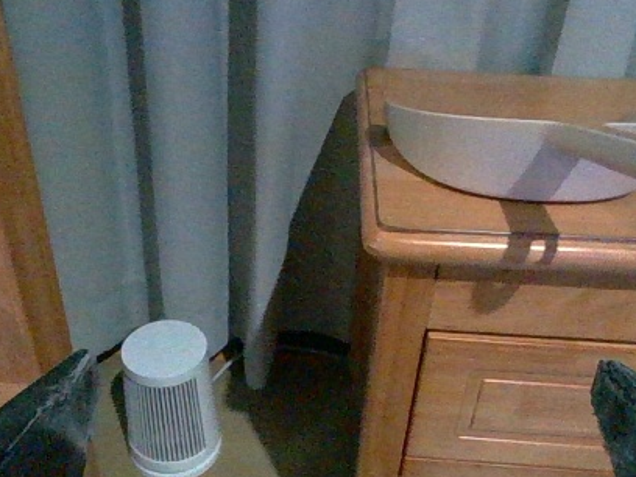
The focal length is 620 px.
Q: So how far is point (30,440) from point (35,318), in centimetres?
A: 36.3cm.
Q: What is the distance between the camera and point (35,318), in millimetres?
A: 406mm.
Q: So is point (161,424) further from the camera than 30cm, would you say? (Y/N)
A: Y.
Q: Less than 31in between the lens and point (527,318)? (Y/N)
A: Y.
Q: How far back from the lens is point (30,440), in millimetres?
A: 78mm.
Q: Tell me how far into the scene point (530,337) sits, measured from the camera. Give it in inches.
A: 19.2in.
